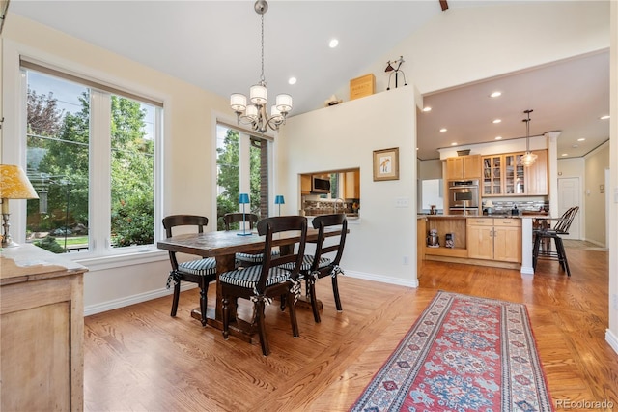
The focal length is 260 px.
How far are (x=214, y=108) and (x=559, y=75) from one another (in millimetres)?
4634

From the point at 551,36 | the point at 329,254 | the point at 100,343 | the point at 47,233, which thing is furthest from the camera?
the point at 329,254

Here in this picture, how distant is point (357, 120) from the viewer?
401cm

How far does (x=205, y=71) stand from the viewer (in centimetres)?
337

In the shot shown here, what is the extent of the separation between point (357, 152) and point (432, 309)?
7.70ft

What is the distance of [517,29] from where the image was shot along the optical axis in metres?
3.07

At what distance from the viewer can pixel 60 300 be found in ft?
3.10

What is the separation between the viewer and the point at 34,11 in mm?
2227

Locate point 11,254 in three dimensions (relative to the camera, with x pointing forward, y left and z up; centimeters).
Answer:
(122, 137, -22)

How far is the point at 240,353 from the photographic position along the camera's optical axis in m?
1.88

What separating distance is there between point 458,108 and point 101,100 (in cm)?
508

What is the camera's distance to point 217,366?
1.73 metres

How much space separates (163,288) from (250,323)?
5.12ft

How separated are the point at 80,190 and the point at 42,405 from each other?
2319mm

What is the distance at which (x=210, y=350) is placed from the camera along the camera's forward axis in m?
1.91

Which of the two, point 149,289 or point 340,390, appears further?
point 149,289

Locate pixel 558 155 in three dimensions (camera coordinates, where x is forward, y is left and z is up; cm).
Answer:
(787, -742, 151)

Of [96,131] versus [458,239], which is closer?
[96,131]

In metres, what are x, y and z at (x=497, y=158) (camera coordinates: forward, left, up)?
(6.50, -4.63, 1.17)

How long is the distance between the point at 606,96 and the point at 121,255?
698cm

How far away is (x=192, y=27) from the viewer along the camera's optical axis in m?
2.82

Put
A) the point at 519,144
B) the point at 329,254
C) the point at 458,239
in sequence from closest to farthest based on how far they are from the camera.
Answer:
the point at 329,254
the point at 458,239
the point at 519,144
